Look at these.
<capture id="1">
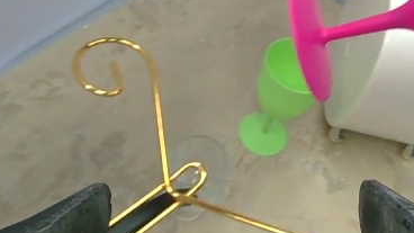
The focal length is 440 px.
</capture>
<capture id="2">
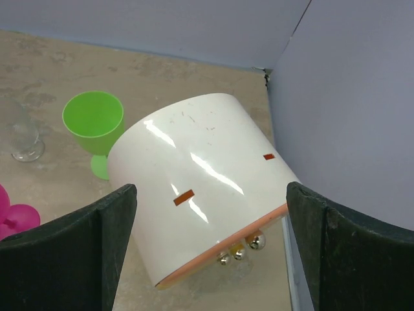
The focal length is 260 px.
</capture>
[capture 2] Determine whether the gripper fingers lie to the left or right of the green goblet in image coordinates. right
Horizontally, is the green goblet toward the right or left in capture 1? right
